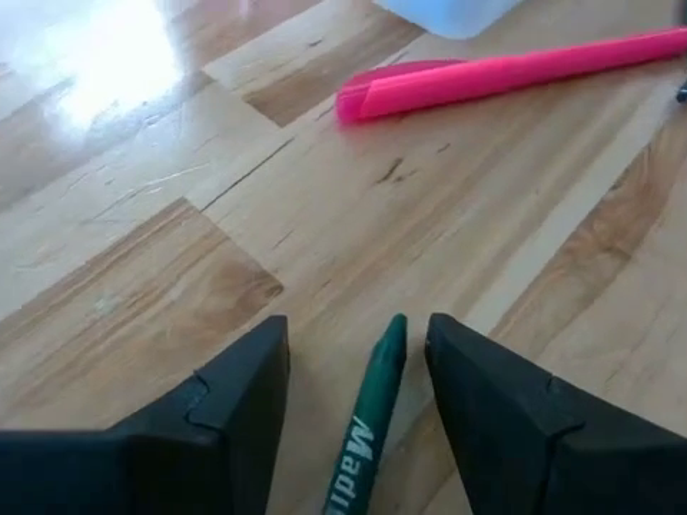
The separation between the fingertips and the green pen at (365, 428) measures 2.9 cm.
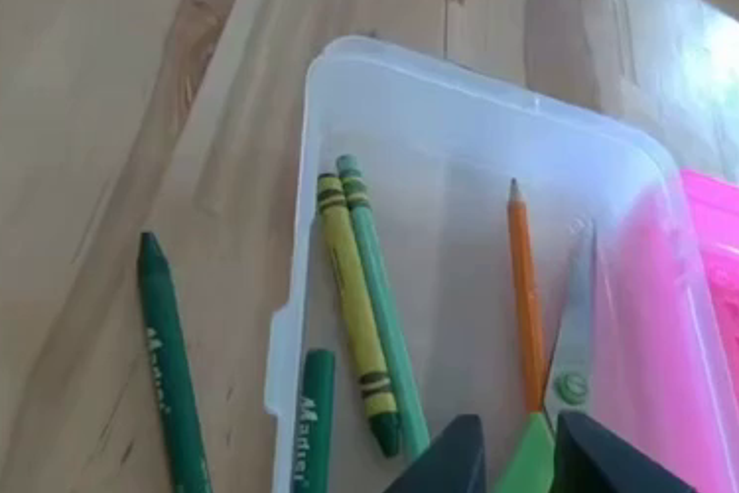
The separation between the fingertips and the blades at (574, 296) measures 13.3 cm.
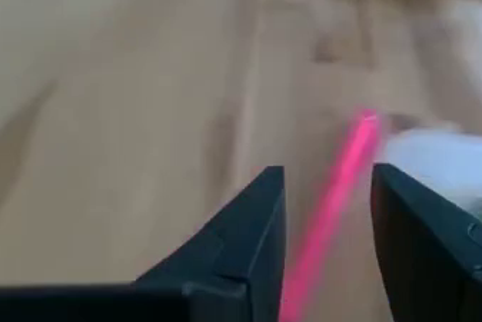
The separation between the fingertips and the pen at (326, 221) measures 11.7 cm.
